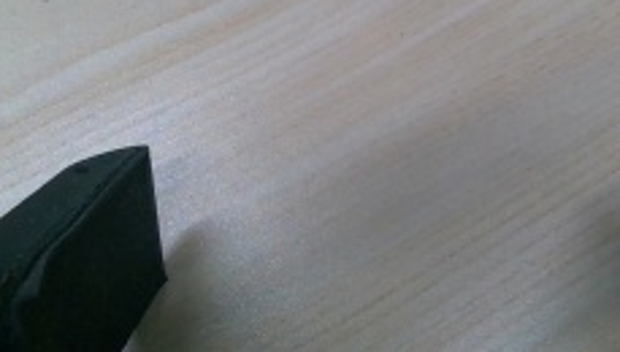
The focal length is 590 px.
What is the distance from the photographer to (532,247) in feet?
0.351

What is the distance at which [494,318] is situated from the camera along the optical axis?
10.2cm

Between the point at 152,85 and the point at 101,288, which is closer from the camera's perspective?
the point at 101,288

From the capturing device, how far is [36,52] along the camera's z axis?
13.3 centimetres

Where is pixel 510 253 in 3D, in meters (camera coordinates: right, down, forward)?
(0.037, 0.014, 0.107)

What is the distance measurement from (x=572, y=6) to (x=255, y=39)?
0.074 m

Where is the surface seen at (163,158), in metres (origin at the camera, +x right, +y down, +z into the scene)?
(-0.029, -0.004, 0.120)

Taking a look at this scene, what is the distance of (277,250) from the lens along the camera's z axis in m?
0.110

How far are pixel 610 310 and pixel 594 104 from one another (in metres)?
0.044

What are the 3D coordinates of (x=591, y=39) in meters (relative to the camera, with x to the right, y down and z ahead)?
(0.064, -0.031, 0.127)

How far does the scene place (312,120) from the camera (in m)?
0.122

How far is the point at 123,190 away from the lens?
0.085 metres

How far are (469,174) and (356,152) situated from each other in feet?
0.075

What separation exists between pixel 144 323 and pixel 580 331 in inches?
2.99

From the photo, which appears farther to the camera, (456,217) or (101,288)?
(456,217)

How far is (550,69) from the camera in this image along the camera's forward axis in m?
0.124

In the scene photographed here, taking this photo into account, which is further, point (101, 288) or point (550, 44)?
point (550, 44)

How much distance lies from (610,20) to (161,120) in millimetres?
103

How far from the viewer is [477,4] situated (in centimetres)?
13.3

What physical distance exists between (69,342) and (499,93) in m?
0.092

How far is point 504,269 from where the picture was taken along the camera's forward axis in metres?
0.106
